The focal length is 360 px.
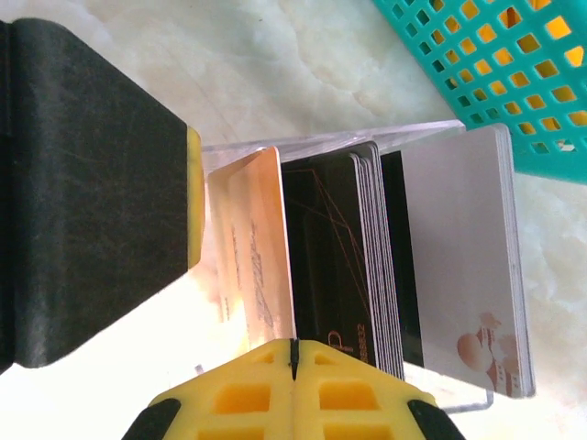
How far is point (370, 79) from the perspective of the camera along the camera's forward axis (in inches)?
7.32

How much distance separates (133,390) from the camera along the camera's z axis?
0.161 m

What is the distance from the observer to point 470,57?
14.7 cm

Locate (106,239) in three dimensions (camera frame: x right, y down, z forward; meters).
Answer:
(-0.036, 0.003, 0.069)

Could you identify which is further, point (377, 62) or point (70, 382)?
point (377, 62)

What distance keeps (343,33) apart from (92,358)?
196 millimetres

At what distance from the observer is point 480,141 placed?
0.115 meters

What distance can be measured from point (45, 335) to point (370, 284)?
88mm

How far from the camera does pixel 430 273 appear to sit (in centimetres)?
13.3

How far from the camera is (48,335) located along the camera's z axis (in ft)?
0.201

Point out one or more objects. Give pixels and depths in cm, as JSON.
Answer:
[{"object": "silvery-white card", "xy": [463, 247], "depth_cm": 12.2}, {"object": "tan-orange card", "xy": [244, 247], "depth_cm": 13.8}, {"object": "credit cards", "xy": [340, 267], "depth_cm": 12.4}]

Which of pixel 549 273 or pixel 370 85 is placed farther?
pixel 549 273

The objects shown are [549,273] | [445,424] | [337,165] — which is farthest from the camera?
[549,273]

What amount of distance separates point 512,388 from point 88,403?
16.8 cm

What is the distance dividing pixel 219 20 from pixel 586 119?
6.17 inches

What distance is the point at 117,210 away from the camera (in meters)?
0.072

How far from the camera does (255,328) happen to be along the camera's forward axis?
13.6cm

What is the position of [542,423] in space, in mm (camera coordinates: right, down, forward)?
(144, 116, 207)
